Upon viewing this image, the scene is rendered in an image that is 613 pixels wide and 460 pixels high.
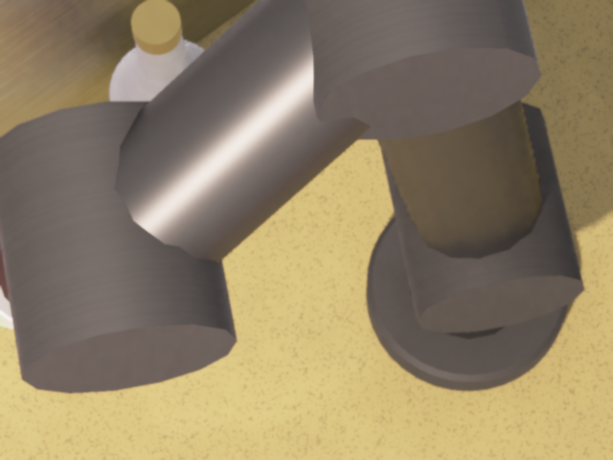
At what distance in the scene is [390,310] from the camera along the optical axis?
64.66 inches

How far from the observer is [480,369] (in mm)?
1629

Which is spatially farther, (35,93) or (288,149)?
(35,93)

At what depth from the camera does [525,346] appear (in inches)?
64.32

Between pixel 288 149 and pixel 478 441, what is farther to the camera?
pixel 478 441

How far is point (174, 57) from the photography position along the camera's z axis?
1450 mm

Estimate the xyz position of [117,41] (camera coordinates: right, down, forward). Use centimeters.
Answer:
(-13.3, -13.2, 163.9)

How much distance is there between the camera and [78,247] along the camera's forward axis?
114.2 cm

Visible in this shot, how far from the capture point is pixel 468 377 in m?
1.628

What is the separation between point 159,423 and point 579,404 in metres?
0.298

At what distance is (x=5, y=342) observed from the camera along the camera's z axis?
65.85 inches

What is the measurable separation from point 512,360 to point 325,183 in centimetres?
19.7

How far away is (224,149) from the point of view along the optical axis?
1130 mm

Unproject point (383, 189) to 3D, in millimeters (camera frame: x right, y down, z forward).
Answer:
(56, -30, 1708)

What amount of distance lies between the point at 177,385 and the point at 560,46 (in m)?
0.383

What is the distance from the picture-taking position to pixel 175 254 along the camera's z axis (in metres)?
1.150

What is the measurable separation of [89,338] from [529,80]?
9.68 inches

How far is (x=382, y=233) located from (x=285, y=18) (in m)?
0.557

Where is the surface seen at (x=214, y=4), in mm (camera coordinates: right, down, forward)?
(-67, -164, 1705)

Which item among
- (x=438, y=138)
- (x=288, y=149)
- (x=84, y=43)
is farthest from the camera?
(x=84, y=43)

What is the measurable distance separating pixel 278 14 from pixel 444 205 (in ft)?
0.857

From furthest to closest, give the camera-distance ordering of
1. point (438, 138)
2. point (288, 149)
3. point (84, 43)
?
point (84, 43)
point (438, 138)
point (288, 149)
